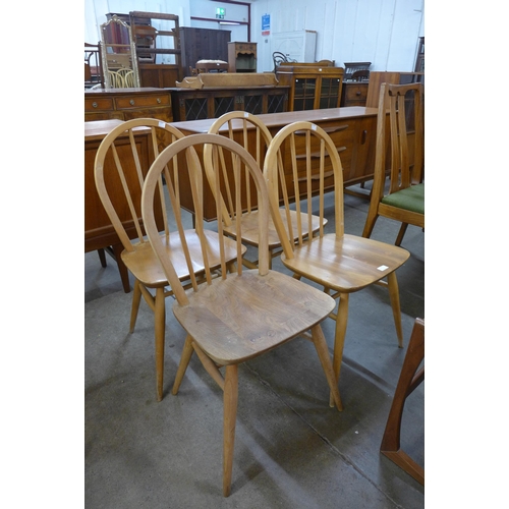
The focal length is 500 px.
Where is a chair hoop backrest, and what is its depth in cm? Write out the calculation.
Location: (194, 188)
Edges: (186, 302), (205, 135)
Span in pixels = √((205 - 186)² + (302 - 135)²) = 168 px
Physical span ≈ 51.1 cm
Depth = focal length × physical span / span in pixels = 500 × 51.1 / 168 = 152.1 cm
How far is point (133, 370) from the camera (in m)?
1.90
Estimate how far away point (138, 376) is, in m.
1.88
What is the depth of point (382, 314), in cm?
224.4
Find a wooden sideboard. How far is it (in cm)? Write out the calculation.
Location: (338, 127)
Edges: (183, 184), (375, 133)
Span in pixels = √((375 - 183)² + (184 - 133)²) = 199 px
Physical span ≈ 127.7 cm
Depth = focal length × physical span / span in pixels = 500 × 127.7 / 199 = 320.9 cm
